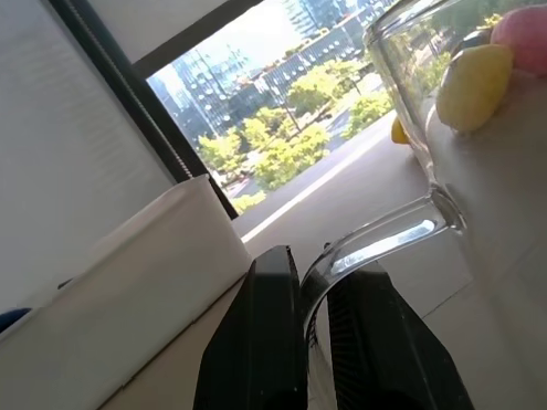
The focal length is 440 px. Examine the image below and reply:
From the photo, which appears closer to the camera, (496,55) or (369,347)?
(369,347)

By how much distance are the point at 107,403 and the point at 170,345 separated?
6.2 cm

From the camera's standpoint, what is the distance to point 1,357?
0.268 meters

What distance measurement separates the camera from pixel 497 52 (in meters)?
0.355

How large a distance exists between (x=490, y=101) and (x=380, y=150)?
0.146 meters

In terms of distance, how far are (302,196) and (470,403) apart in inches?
20.84

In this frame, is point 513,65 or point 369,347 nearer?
point 369,347

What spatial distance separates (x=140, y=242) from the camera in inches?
12.70

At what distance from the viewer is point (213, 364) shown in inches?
2.56

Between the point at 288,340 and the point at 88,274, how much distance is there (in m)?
0.270

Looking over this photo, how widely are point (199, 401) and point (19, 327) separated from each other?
26.7 centimetres

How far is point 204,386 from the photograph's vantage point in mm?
62

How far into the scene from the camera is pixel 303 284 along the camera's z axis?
0.272ft

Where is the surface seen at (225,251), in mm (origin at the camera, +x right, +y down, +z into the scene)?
(-41, 40, 373)

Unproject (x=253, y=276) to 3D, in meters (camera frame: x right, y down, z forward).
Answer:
(-0.004, 0.013, 0.078)

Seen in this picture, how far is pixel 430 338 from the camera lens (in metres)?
0.069

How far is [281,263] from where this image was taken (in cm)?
8.2

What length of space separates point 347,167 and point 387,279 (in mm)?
481

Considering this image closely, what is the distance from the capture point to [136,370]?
32.6 centimetres

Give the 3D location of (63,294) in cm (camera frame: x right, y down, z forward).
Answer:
(-14.2, 6.1, 29.0)

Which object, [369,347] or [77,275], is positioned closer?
[369,347]
